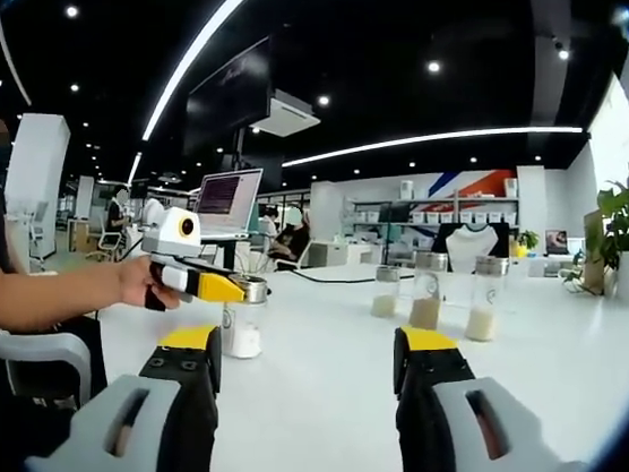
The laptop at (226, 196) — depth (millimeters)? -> 851 millimeters
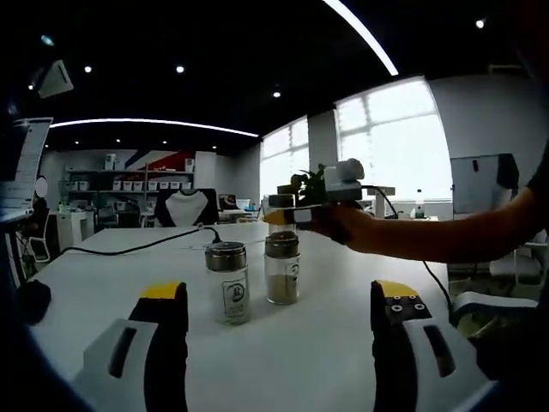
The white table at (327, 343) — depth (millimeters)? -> 127 millimeters
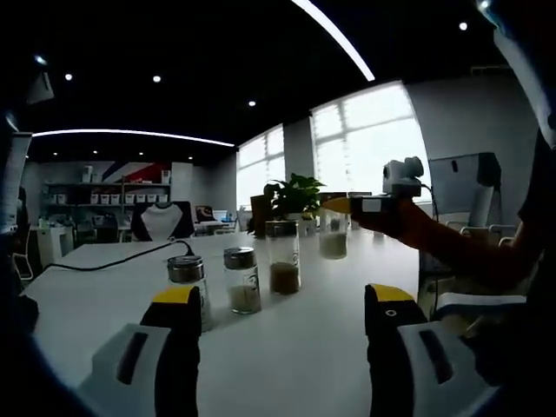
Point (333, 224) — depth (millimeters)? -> 303 millimeters
